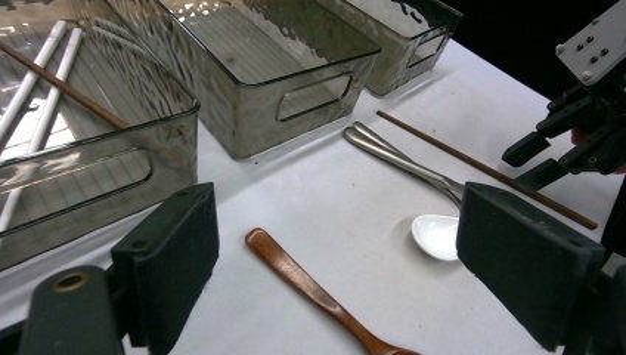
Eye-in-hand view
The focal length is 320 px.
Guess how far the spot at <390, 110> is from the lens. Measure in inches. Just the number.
14.7
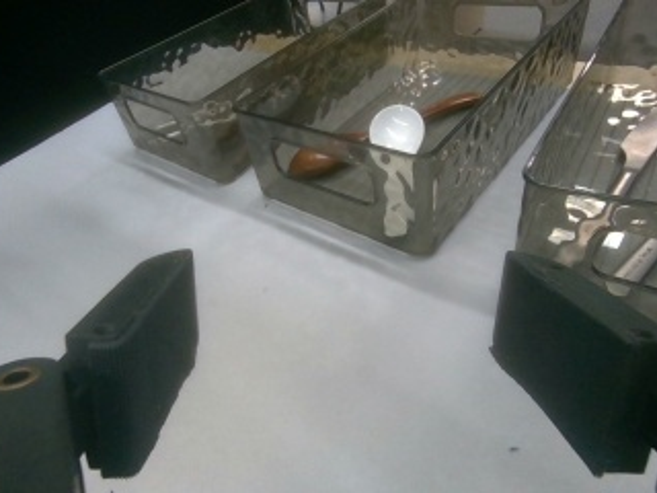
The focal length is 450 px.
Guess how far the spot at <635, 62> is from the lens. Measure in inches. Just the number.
14.5
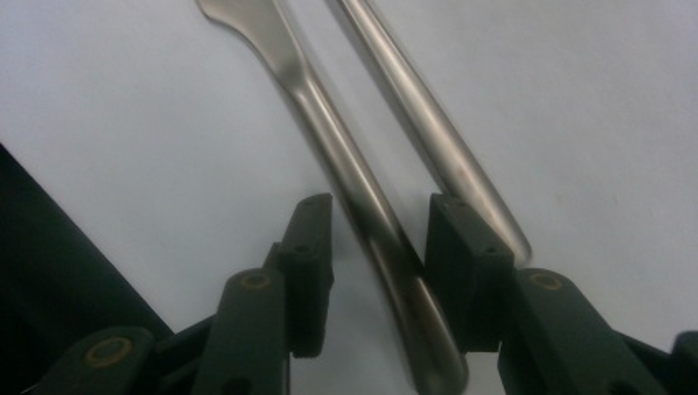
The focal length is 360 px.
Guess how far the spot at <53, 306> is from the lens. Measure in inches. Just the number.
4.6
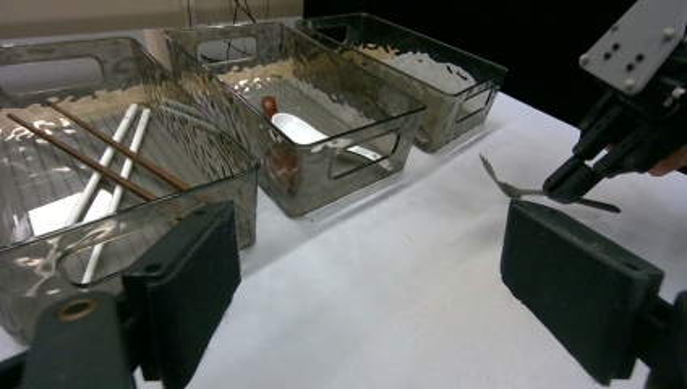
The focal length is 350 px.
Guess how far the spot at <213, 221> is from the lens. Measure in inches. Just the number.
3.2
